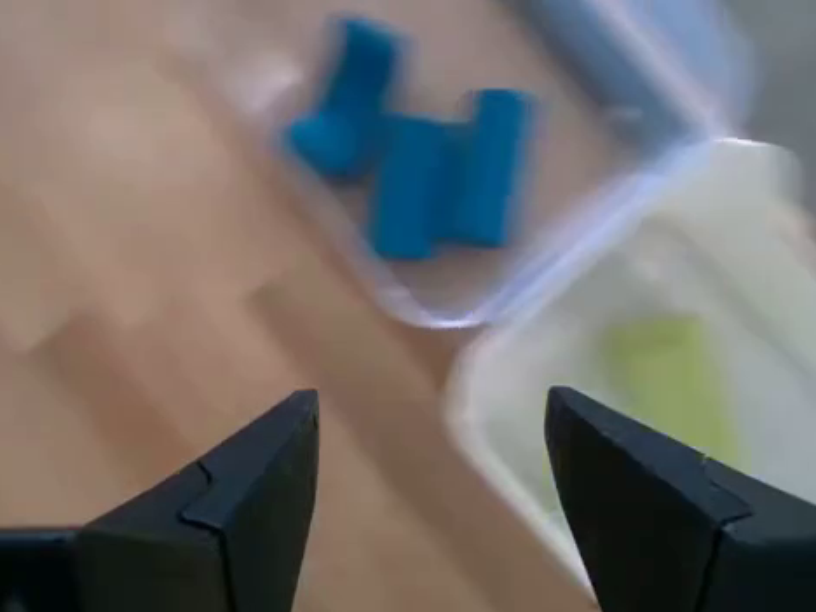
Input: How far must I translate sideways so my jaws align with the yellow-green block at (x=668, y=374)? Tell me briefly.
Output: Approximately 11.9 centimetres right.
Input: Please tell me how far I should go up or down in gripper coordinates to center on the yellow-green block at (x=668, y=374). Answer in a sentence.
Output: Move the gripper 6.0 centimetres down.
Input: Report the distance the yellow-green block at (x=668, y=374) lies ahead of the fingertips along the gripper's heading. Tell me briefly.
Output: 13.7 centimetres more.
